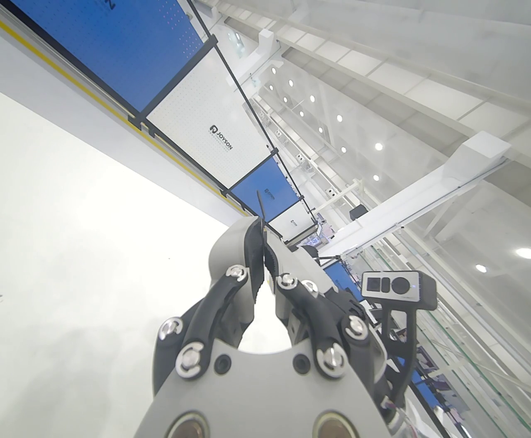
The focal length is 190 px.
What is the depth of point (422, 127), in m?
3.069
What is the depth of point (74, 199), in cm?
26.7
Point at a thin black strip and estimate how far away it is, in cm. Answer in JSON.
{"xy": [213, 40], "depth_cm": 150.0}
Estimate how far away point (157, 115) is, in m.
1.768
